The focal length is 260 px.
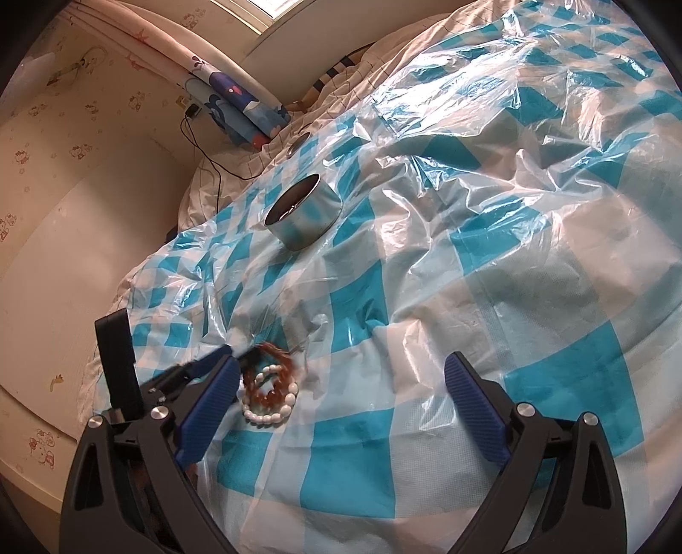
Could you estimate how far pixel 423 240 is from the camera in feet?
0.617

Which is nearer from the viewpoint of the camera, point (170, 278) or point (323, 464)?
point (323, 464)

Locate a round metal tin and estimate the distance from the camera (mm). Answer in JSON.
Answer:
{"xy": [305, 217], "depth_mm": 303}

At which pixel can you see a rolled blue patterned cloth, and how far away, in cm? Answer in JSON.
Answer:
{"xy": [239, 107], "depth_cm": 74.8}

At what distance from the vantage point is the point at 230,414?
0.214 m

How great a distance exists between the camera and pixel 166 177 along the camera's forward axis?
98.9 cm

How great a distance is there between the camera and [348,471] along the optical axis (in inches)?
4.15

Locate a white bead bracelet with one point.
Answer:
[273, 405]

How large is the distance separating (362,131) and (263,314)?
35.5 centimetres

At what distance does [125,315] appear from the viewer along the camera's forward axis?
0.445 ft

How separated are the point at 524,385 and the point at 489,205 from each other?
0.403ft

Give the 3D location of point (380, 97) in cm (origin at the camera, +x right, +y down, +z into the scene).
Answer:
(7.4, -36.9, 41.3)

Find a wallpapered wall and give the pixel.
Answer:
(62,189)

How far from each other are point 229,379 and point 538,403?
0.127 meters

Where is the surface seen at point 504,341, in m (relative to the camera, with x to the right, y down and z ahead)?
(0.072, 0.025, 0.099)

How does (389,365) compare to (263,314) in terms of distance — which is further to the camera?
(263,314)

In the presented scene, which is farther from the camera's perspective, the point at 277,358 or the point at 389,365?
the point at 277,358

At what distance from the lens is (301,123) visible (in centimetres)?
77.3

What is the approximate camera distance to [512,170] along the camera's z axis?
0.157 meters

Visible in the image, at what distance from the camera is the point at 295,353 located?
0.701 feet

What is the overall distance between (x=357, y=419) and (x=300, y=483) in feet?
0.174
